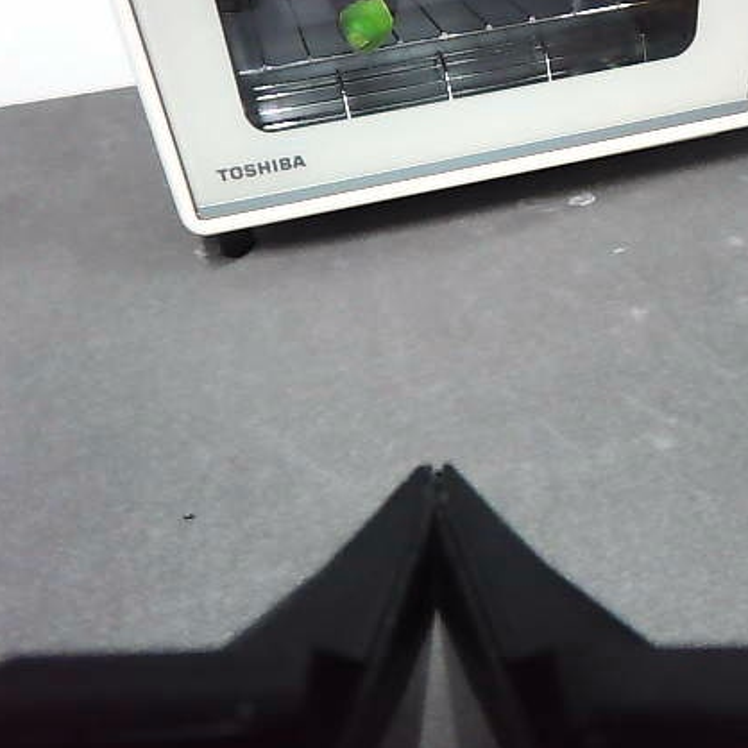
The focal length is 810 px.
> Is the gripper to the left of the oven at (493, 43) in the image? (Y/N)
Y
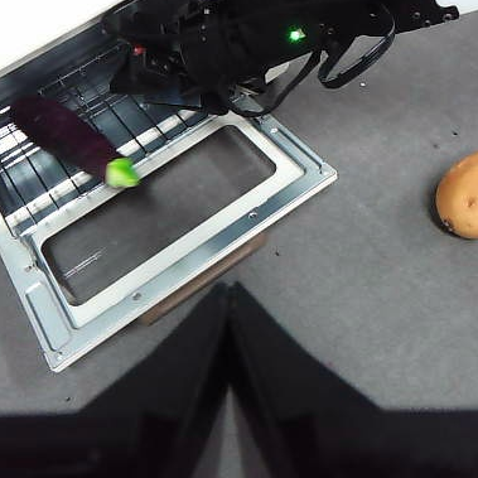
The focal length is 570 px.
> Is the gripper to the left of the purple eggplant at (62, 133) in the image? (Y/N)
N
